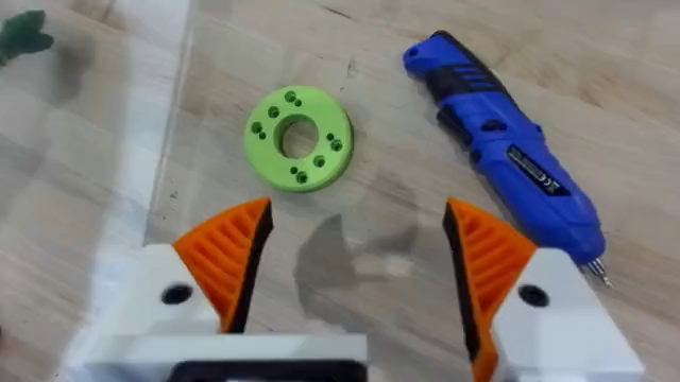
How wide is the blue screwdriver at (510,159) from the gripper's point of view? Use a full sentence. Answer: The blue screwdriver at (510,159) measures 50 mm across.
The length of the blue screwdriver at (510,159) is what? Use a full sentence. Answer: The overall length of the blue screwdriver at (510,159) works out to 227 mm.
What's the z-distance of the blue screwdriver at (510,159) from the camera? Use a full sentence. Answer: The blue screwdriver at (510,159) sits 274 mm from the camera.
